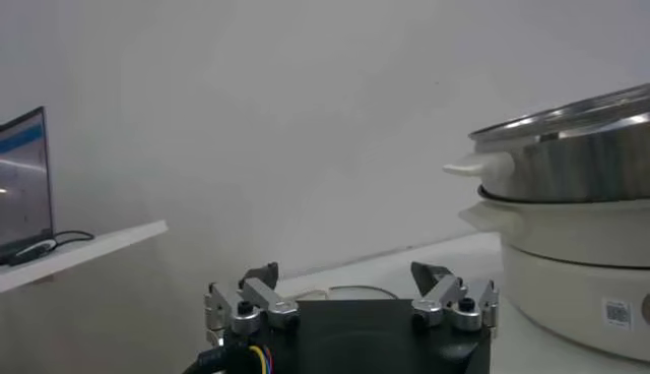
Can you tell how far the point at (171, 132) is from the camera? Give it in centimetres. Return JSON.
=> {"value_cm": 73.3}
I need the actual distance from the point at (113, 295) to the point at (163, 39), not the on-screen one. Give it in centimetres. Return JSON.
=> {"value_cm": 60.9}
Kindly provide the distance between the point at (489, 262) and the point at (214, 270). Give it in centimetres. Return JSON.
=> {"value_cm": 57.8}
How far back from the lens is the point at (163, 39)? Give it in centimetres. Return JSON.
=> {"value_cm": 70.6}
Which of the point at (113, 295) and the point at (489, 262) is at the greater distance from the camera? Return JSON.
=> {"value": "point at (113, 295)"}
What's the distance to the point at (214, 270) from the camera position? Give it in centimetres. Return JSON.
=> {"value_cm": 77.2}
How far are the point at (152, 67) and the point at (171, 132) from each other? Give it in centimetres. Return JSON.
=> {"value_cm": 14.3}
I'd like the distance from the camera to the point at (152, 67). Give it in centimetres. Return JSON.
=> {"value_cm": 71.6}
